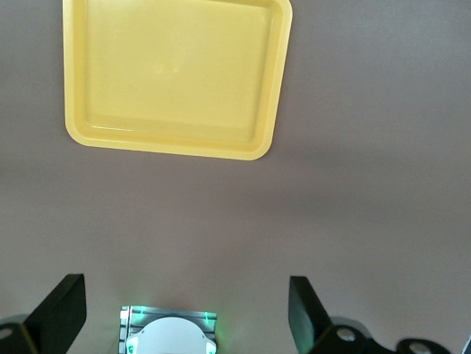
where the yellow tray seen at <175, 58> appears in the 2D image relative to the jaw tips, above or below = above
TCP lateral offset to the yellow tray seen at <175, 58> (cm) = left 4.8
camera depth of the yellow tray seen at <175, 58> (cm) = 55.0
